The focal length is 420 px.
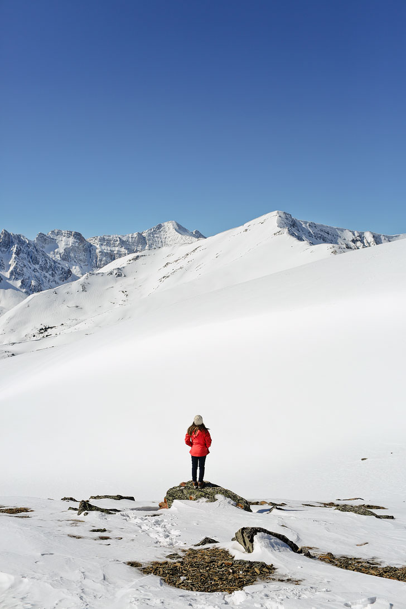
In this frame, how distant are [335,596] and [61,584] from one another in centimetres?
243

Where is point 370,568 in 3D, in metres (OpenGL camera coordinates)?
(1.80, -2.84, -4.54)

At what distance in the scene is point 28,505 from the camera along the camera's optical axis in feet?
26.1

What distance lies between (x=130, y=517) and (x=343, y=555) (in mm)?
3213

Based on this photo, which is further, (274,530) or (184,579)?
(274,530)

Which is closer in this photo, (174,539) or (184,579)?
(184,579)

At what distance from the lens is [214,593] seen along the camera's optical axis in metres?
3.79

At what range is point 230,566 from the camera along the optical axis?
4.42 m

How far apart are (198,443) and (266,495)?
3.04 meters

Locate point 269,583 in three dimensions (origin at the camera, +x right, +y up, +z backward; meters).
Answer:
(0.62, -2.62, -3.97)

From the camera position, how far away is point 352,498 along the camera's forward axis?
9.30 meters

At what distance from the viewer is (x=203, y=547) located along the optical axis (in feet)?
16.9

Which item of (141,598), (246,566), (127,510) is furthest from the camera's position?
(127,510)

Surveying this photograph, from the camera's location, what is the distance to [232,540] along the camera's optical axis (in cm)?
514

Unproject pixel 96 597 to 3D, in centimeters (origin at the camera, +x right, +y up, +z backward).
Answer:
(-91, -250, -360)

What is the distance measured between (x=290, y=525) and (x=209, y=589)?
273 centimetres

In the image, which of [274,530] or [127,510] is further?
[127,510]

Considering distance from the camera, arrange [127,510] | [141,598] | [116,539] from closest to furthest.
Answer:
1. [141,598]
2. [116,539]
3. [127,510]

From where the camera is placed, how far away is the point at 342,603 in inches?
140

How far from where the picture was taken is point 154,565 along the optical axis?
4473 mm

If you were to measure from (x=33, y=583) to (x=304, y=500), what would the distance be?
283 inches

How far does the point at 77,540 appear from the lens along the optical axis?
523 centimetres

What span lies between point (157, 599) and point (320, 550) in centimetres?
260
